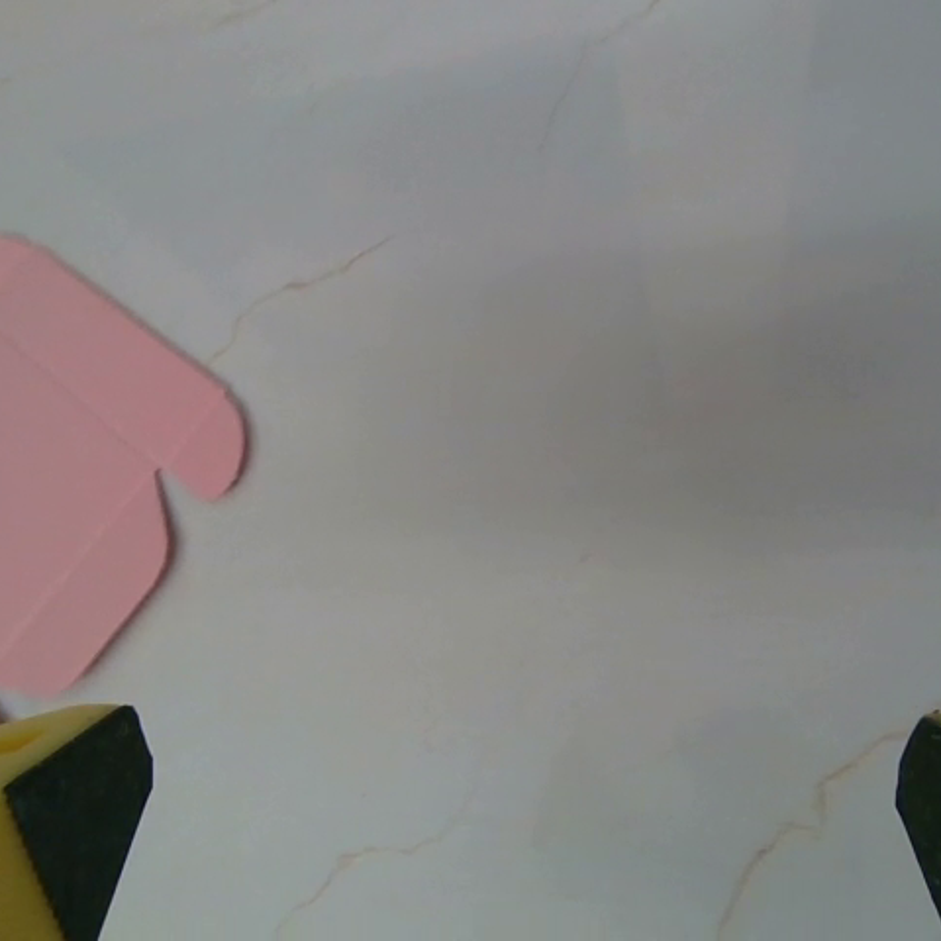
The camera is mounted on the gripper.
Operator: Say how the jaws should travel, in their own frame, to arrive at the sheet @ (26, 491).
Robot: left by 20.0 cm; down by 7.4 cm; forward by 20.2 cm
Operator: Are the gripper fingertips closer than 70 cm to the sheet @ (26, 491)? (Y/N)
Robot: Y
